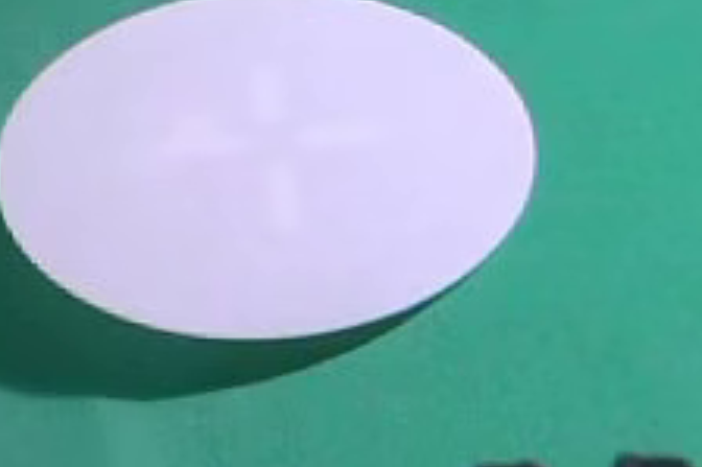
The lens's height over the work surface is 9 in.
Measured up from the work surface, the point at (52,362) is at 0 in.
